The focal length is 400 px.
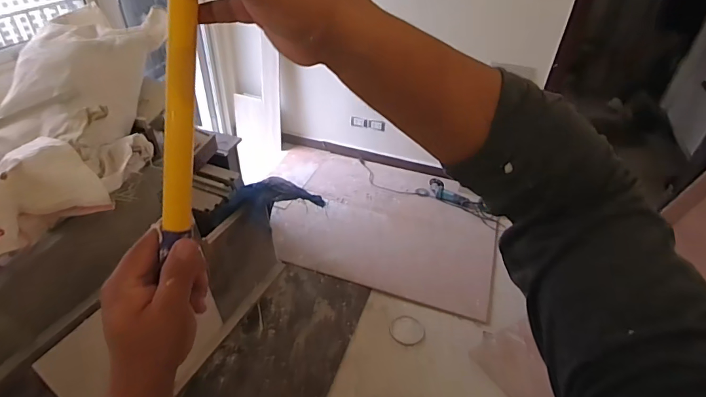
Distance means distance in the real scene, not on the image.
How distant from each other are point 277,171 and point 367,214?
0.74 m

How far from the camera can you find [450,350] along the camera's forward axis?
1662mm

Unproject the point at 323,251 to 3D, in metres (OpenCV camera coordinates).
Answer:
(-0.153, 0.270, 2.076)

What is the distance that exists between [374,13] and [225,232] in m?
1.42

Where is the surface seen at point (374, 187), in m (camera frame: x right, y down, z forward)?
(0.134, -0.066, 2.472)

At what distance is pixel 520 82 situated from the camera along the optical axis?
0.946ft

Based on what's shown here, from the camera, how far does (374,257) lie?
2149mm

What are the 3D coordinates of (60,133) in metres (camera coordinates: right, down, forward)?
(-0.846, -0.187, 1.171)

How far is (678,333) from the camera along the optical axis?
0.23 meters

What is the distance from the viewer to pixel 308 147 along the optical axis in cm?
278.2

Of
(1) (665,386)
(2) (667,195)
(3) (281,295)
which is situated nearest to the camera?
(1) (665,386)

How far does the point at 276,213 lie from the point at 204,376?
3.069 ft

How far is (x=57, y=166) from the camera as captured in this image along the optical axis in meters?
1.03

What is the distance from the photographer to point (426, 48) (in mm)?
276

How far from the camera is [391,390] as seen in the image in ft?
5.29

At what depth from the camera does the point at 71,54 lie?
1324mm

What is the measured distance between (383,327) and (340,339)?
19.2 cm

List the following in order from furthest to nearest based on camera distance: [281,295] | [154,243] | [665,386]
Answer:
[281,295] > [154,243] > [665,386]

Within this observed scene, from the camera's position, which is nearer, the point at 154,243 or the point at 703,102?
the point at 154,243

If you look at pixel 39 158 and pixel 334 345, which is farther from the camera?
pixel 334 345

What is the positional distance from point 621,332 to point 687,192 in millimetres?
2289

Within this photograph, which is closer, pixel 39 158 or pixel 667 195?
pixel 39 158

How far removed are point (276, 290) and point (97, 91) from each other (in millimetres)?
1062
